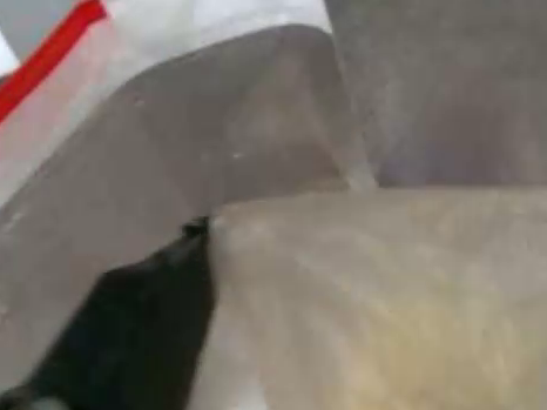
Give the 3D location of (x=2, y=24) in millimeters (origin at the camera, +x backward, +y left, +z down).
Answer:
(-760, 312, -159)

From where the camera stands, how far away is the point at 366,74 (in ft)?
0.859

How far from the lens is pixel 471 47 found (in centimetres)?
25.1

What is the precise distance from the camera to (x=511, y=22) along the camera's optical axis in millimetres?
244

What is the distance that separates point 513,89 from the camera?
26.1cm

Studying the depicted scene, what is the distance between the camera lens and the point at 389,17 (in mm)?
246

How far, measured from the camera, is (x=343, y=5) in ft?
0.806

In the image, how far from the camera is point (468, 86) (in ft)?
0.858

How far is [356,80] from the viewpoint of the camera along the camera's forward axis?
26.4 centimetres

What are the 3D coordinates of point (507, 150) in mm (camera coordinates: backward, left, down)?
(-276, -118, -21)

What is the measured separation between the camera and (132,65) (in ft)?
0.801

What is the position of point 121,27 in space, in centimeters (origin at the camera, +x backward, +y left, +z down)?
(-25.0, 5.9, -5.3)
